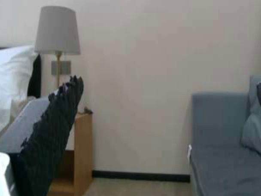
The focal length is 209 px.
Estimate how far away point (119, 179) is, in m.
1.75
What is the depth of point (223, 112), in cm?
156.2
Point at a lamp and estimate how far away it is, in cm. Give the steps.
Location: (58, 31)
Opposite edges: (35, 47), (79, 47)
Size in the image = 79 - 35 = 44 px
Physical size ~ 29.8 cm
Depth = focal length * physical size / size in the image = 209 * 29.8 / 44 = 141.5 cm
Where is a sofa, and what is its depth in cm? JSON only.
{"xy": [237, 162], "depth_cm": 114.8}
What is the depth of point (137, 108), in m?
1.77
